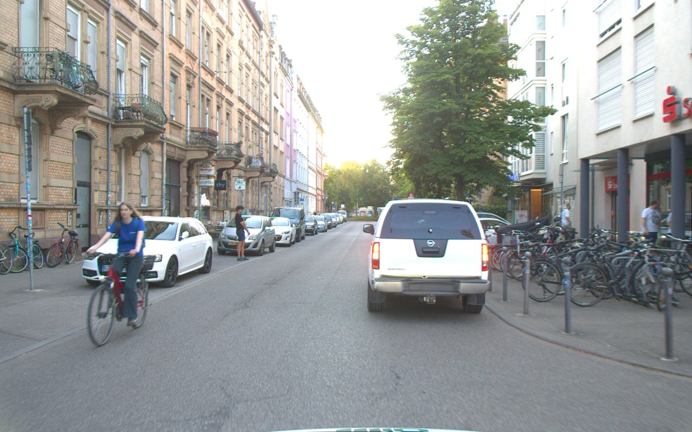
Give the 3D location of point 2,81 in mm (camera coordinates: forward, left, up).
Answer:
(13711, 8225, 2943)

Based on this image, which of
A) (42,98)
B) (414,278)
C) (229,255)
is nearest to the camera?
(414,278)

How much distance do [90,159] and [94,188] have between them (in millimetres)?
871

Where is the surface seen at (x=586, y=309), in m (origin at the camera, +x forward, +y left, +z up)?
(9.24, -3.74, -1.46)

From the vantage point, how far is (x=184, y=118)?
27927mm

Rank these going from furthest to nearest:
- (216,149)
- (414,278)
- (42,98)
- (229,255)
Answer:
(216,149), (229,255), (42,98), (414,278)

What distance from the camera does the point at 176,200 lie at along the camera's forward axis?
27674 mm

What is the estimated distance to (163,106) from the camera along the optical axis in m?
24.8

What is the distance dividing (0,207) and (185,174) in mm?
14321

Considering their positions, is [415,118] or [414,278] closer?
[414,278]

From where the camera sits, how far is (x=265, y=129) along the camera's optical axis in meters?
50.3

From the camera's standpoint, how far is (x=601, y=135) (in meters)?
18.7

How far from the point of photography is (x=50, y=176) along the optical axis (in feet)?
52.8

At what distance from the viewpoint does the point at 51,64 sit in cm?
1405

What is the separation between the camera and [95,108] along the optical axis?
1872 cm

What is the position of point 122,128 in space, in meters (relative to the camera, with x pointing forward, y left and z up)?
(20.11, 7.91, 2.76)

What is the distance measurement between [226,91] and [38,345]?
3063cm

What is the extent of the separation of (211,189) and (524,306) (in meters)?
25.8

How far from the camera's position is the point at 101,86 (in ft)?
63.7

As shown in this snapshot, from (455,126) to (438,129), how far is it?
367 cm

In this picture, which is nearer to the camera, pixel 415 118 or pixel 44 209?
pixel 44 209

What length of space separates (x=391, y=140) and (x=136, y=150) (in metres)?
11.5

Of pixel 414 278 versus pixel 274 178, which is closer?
pixel 414 278
